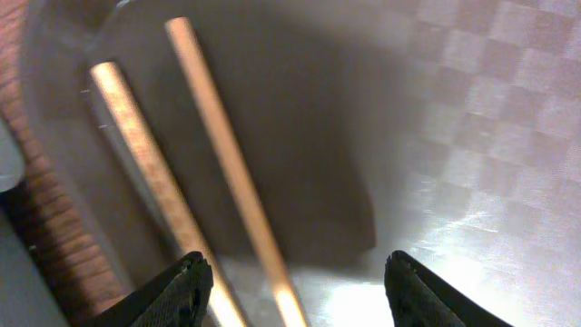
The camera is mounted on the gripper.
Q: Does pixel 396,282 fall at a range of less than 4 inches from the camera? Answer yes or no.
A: Yes.
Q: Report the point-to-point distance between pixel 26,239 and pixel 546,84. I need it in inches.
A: About 7.9 inches.
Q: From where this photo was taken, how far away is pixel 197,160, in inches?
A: About 4.3 inches.
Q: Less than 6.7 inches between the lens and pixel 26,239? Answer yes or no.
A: Yes.
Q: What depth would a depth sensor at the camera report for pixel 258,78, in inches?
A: About 4.1 inches.
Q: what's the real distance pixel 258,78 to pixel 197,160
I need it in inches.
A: About 1.5 inches.
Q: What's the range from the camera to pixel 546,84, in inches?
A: About 3.8 inches.
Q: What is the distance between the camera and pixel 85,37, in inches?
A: About 4.2 inches.
